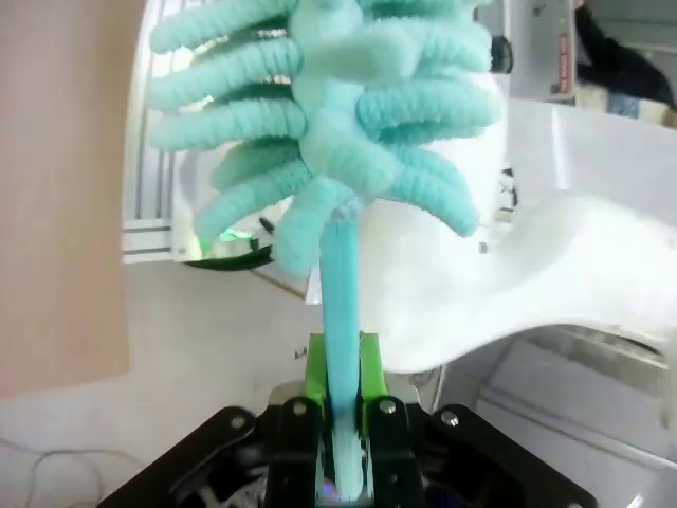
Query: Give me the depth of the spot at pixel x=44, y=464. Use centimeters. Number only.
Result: 97.9
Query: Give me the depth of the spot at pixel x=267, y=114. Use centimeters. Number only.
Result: 9.1
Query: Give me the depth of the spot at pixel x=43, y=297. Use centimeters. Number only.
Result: 27.9
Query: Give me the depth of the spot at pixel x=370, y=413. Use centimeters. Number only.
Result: 10.1
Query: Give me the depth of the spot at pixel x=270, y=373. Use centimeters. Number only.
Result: 167.2
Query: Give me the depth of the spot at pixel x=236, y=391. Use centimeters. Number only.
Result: 156.0
